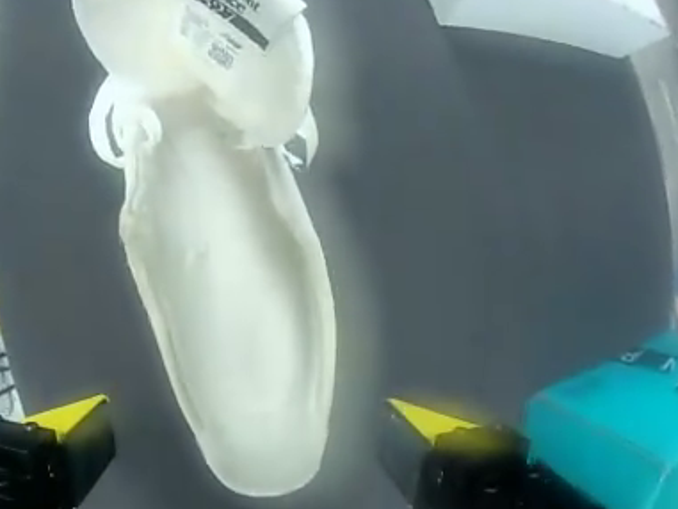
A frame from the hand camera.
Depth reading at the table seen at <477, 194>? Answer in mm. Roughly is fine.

263 mm.

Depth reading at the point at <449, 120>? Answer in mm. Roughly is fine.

257 mm.

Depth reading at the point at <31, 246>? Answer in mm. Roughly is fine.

190 mm.

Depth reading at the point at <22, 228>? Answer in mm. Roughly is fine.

188 mm.

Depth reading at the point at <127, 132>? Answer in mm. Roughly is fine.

119 mm.

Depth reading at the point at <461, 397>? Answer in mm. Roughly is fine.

264 mm.

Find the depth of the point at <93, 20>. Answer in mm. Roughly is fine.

71 mm.

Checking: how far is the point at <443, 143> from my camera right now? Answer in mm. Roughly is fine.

256 mm.

